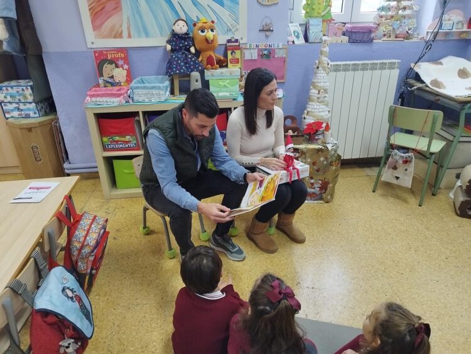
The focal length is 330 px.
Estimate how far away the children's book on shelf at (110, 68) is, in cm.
249.8
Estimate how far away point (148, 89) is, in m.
2.346
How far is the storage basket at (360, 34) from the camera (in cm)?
270.7
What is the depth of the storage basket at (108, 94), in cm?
233.0
